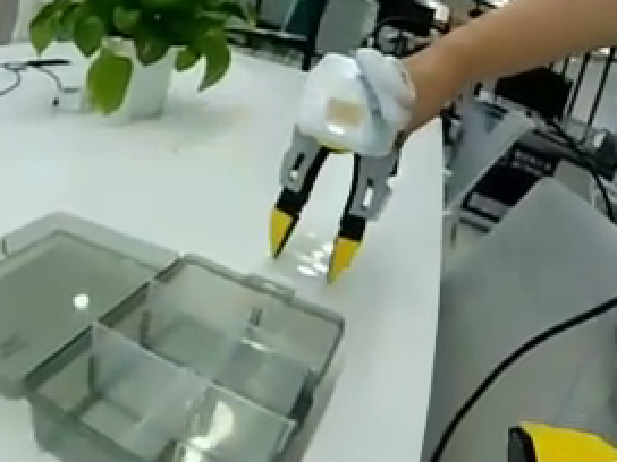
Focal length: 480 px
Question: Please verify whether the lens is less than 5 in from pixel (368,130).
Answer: No

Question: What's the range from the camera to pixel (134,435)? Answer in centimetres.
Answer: Approx. 22.3 cm

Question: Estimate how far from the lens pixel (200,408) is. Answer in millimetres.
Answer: Approx. 256 mm

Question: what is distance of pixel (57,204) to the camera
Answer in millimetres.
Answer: Approx. 406 mm

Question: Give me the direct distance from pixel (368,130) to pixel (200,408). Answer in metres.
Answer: Approx. 0.209 m

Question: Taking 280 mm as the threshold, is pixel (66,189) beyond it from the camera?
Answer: Yes

